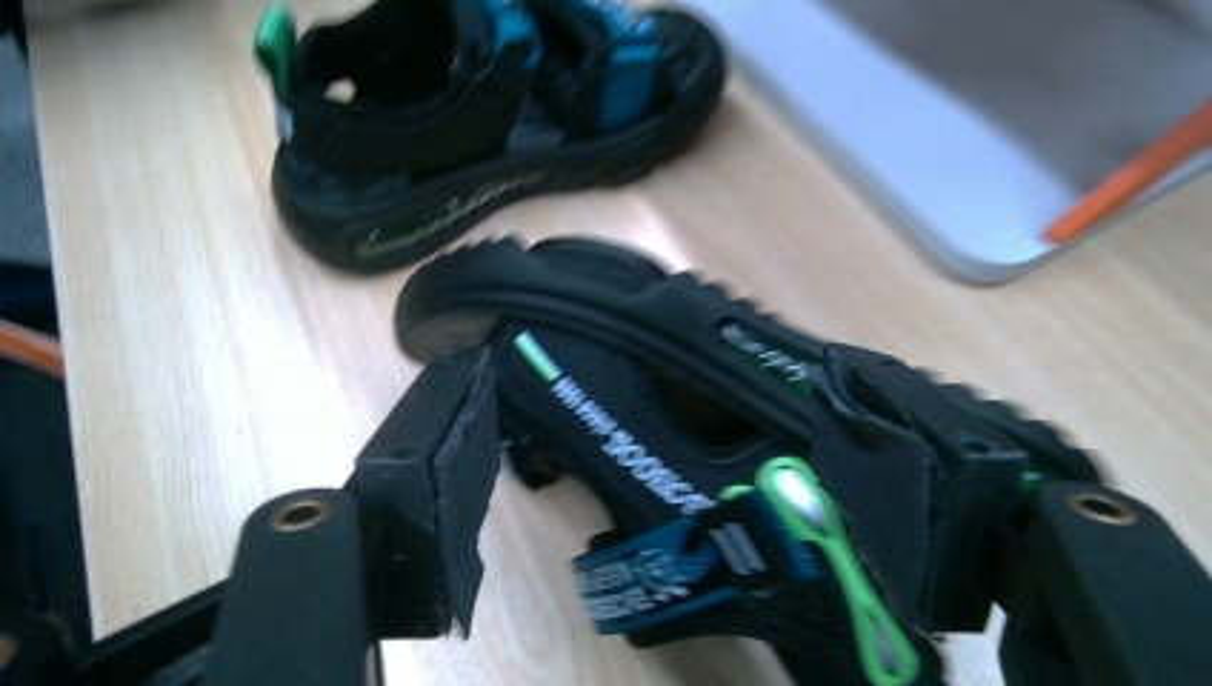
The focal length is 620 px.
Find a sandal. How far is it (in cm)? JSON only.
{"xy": [464, 107], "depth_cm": 20.6}
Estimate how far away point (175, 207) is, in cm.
26.5
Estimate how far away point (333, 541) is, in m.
0.060
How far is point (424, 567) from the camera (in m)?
0.070
